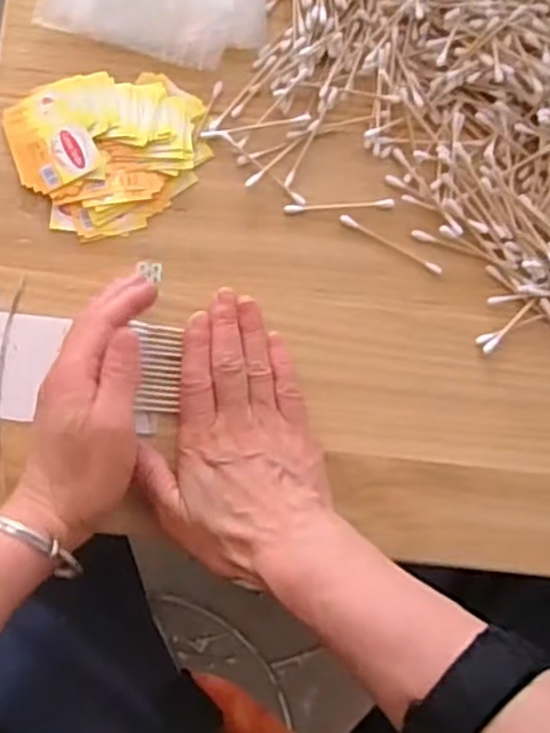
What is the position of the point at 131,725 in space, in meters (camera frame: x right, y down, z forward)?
(-0.080, 0.195, 0.420)

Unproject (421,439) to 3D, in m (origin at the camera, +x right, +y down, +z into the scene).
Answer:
(0.082, 0.042, 0.470)

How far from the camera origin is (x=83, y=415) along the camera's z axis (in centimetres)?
36.2

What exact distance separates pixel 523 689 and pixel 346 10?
0.407 metres

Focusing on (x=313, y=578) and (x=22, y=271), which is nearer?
(x=313, y=578)

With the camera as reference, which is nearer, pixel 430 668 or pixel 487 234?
pixel 430 668

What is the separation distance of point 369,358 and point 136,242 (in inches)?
6.26

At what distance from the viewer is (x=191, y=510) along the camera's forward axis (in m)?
0.409

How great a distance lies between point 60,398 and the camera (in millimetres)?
367

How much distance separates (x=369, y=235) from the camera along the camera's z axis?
49.2cm

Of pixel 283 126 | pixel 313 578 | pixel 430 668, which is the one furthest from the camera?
pixel 283 126

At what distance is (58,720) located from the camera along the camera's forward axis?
41.2 cm

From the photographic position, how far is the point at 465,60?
501mm

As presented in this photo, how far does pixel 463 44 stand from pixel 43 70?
0.887 feet

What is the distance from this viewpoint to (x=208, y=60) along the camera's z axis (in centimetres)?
48.1

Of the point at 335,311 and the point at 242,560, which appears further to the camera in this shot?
the point at 335,311

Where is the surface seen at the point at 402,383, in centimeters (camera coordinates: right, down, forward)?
(7.4, 0.9, 47.8)

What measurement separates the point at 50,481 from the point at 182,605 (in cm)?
60.7

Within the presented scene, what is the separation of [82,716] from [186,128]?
34.9 cm

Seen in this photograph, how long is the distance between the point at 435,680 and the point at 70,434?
0.190 meters

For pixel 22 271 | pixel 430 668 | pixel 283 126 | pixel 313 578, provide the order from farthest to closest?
pixel 283 126, pixel 22 271, pixel 313 578, pixel 430 668

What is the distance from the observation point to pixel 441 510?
465 millimetres

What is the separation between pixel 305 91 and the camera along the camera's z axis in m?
0.495
